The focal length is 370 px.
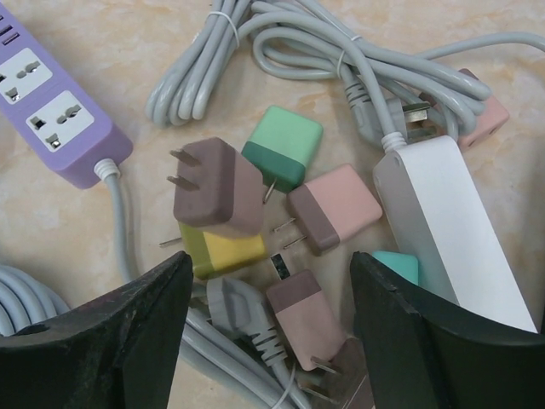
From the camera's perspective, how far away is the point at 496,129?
0.781 feet

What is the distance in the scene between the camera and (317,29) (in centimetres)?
23.1

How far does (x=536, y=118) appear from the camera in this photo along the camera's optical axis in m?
0.256

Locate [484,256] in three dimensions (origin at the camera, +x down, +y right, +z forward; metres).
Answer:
(0.024, 0.101, 0.170)

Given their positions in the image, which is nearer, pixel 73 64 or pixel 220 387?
pixel 220 387

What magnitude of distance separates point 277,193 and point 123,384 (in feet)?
0.582

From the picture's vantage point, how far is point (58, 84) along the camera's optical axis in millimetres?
249

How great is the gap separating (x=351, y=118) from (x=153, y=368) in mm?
214

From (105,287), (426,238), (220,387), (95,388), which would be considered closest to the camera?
(95,388)

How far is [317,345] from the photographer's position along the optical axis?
179mm

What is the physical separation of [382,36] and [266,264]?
20.0 centimetres

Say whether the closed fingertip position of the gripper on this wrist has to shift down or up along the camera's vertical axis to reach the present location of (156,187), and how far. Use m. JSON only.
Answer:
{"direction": "up", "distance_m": 0.033}

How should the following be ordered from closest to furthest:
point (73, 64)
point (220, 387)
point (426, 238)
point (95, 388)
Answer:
point (95, 388) < point (426, 238) < point (220, 387) < point (73, 64)

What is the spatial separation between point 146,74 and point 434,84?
20.8 centimetres

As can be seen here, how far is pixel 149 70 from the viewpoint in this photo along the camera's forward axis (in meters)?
0.287

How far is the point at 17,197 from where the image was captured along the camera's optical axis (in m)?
0.259

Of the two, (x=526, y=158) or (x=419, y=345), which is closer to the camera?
(x=419, y=345)

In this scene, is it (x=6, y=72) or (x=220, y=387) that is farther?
(x=6, y=72)

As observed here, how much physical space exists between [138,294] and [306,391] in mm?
124

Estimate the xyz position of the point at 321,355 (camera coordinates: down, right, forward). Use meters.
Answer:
(0.074, 0.024, 0.178)

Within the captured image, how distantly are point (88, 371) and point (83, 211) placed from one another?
21.0cm

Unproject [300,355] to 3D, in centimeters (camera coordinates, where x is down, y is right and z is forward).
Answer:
(7.4, 1.4, 17.9)

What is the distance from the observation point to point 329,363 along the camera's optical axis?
0.174 m

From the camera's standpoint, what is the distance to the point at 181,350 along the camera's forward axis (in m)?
0.184

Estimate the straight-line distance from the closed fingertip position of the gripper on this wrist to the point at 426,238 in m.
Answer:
0.081

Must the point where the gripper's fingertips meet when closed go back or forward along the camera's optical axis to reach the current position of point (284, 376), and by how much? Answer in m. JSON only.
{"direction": "forward", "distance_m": 0.035}

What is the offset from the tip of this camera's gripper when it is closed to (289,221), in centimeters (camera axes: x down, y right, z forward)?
(-1.0, 1.0, 8.9)
